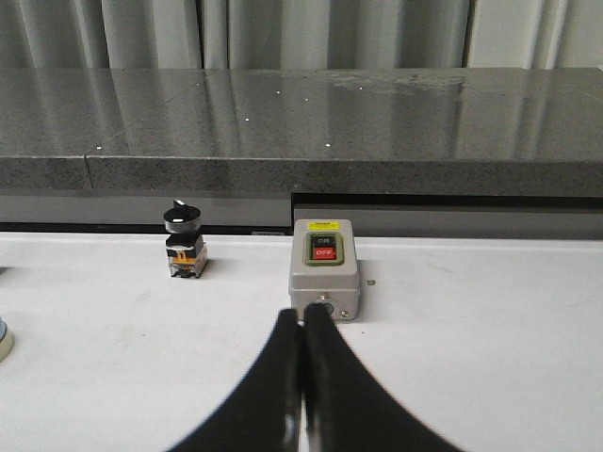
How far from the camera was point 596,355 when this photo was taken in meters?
0.361

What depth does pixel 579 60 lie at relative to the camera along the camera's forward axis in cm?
102.2

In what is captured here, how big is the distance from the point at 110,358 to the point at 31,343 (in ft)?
0.241

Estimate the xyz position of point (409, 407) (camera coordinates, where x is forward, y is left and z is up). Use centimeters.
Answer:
(31.9, -7.6, -13.1)

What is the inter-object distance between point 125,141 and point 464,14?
2.643 ft

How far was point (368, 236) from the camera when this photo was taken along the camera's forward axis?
0.544m

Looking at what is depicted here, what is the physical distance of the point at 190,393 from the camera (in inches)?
13.17

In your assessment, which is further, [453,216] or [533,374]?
[453,216]

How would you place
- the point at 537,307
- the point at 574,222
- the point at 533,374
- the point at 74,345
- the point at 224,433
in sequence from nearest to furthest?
the point at 224,433
the point at 533,374
the point at 74,345
the point at 537,307
the point at 574,222

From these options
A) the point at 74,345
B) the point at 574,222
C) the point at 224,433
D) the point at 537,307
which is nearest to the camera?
the point at 224,433

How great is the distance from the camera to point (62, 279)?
18.38 inches

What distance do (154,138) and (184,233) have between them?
0.586 feet

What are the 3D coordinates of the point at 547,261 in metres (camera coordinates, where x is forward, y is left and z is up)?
(0.484, -0.258, -0.048)

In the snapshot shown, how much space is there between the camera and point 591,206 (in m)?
0.510

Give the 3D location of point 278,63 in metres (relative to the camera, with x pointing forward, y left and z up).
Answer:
(1.117, 0.048, 0.364)

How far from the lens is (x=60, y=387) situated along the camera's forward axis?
0.341 m

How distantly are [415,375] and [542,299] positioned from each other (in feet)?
0.530

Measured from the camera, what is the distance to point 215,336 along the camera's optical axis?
38.8 cm

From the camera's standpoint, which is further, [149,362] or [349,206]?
[349,206]

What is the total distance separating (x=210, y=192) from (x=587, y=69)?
0.909 m

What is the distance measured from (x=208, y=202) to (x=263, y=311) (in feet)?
0.562

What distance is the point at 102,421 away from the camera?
314 mm

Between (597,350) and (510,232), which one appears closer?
(597,350)
